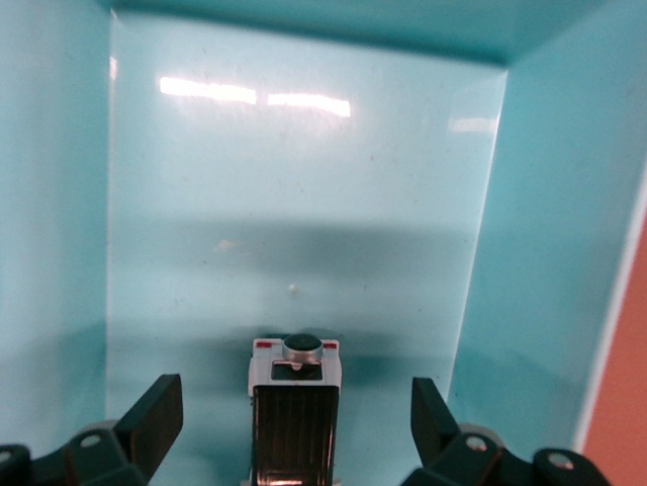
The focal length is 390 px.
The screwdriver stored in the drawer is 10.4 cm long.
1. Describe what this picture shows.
A white and black toy vehicle sits in a shiny light blue bin, with two black gripper fingers at the bottom and a reddish-orange surface on the right.
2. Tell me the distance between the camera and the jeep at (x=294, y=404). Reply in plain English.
The camera is 19.1 cm from the jeep at (x=294, y=404).
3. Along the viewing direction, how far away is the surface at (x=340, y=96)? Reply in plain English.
Approximately 21.7 cm.
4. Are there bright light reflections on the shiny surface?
Yes, bright white reflections show on the shiny surface near the top.
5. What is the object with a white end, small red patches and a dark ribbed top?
It looks like a small toy vehicle, such as a jeep.
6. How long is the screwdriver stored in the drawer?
The screwdriver is 10.4 cm long.
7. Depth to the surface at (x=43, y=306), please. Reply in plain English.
I'd estimate 17.4 cm.
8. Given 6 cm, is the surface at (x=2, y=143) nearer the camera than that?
No
